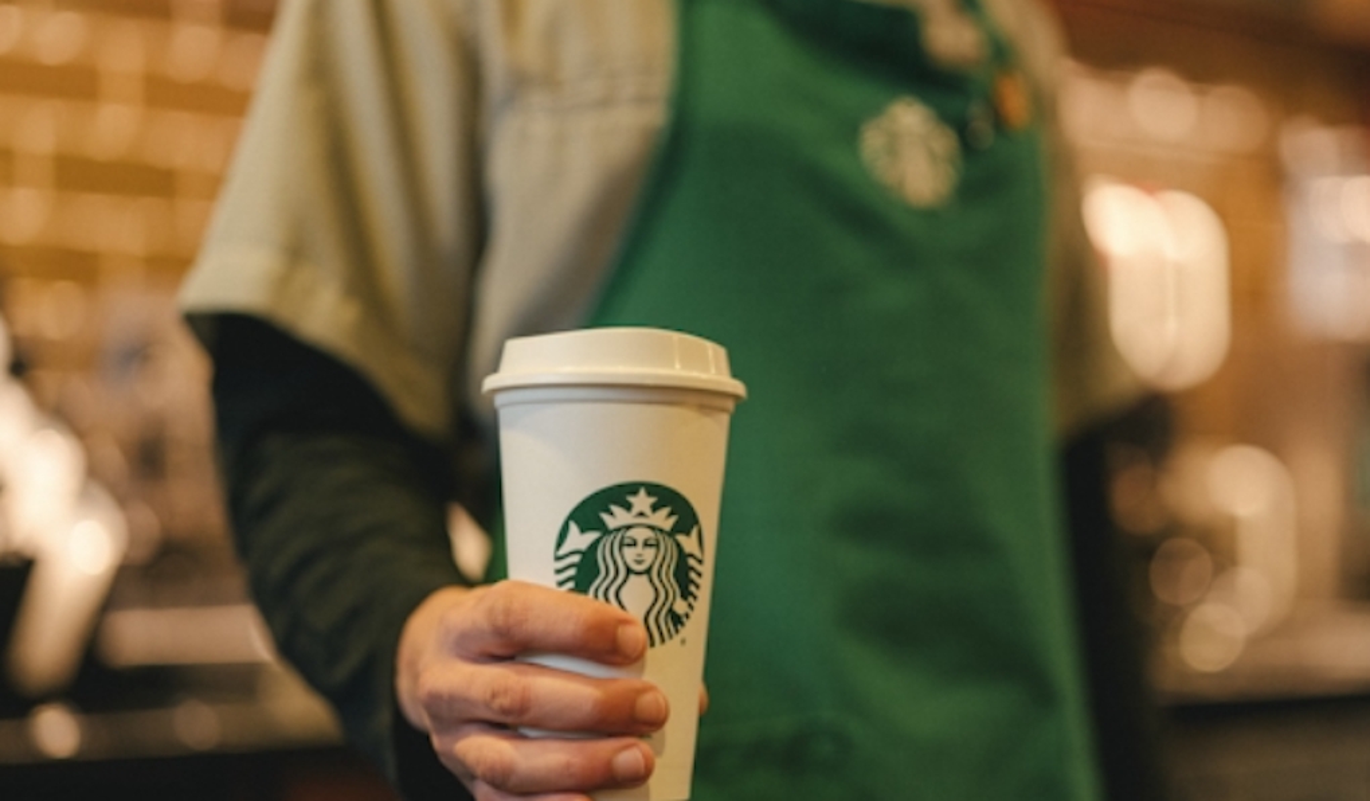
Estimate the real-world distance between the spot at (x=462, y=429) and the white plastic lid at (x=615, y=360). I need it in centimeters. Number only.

31.5

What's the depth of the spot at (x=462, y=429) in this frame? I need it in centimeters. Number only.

101.2

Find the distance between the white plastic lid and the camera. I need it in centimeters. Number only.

71.2

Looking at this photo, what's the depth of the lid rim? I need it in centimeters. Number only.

70.6

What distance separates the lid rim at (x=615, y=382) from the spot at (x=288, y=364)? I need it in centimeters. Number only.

26.7

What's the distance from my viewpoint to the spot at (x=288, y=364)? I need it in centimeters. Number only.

91.9

